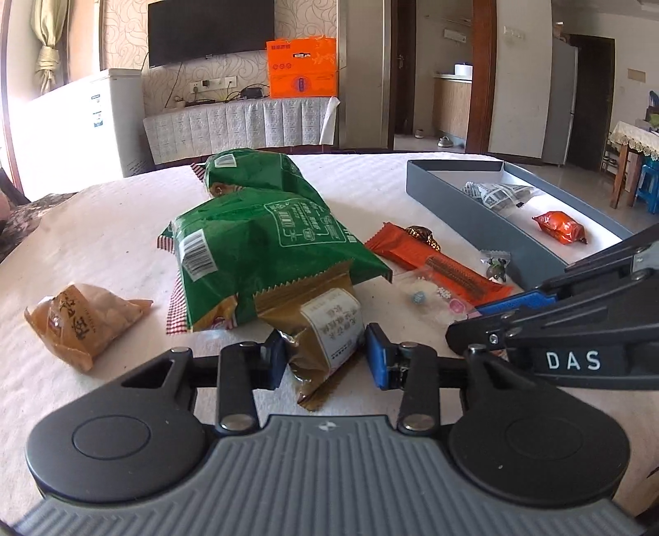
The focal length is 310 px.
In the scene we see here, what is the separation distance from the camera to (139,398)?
6.0cm

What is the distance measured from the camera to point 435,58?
3.084 metres

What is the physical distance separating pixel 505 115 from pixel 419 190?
2862 mm

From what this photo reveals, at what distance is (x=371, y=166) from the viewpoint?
49.0cm

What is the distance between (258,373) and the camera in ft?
0.348

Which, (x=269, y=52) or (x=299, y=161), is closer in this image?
(x=299, y=161)

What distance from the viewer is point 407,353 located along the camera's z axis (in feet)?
0.350

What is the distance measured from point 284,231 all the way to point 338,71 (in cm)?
229.3

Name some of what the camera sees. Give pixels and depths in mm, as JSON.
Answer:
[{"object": "brown-gold snack packet", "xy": [318, 330], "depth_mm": 131}, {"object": "tabletop", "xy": [115, 231], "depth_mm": 308}, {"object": "tan pouch", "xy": [84, 318], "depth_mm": 140}]

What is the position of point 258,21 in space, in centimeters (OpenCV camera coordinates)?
(-50.4, -170.0, 167.8)

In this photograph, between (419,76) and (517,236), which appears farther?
(419,76)

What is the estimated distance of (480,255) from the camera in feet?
0.839

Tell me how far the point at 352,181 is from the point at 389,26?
2.220 metres

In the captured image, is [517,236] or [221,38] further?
[221,38]

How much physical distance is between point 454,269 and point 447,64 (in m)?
4.077

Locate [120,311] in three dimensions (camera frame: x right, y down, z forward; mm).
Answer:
(-143, 36, 174)

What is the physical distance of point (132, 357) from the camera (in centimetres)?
15.6

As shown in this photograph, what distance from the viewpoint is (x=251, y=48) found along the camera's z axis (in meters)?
1.794
